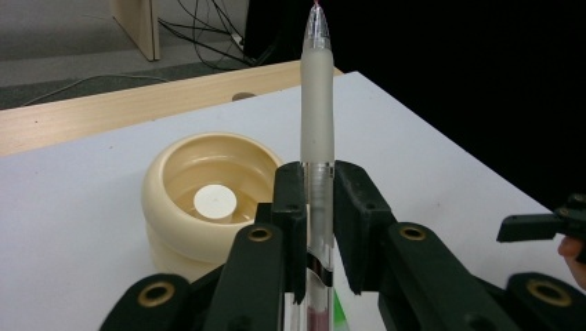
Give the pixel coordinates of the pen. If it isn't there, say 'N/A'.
317,104
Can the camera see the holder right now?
yes
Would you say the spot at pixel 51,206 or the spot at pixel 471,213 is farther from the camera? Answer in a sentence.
The spot at pixel 471,213 is the farther one.
